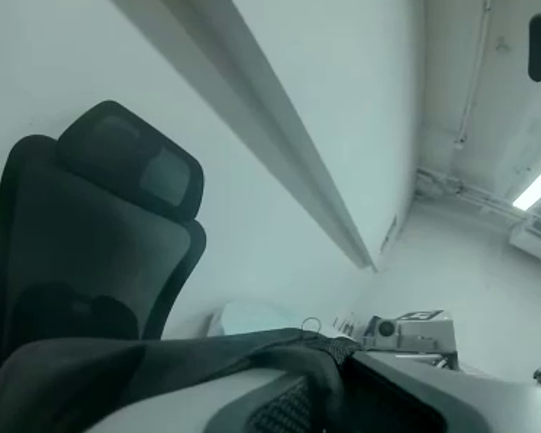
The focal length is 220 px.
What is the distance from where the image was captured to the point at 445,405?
3.8 centimetres

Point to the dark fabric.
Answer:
(120, 383)

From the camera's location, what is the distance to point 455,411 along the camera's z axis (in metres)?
0.03

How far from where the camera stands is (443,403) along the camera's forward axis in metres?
0.04

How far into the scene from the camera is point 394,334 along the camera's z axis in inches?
7.71
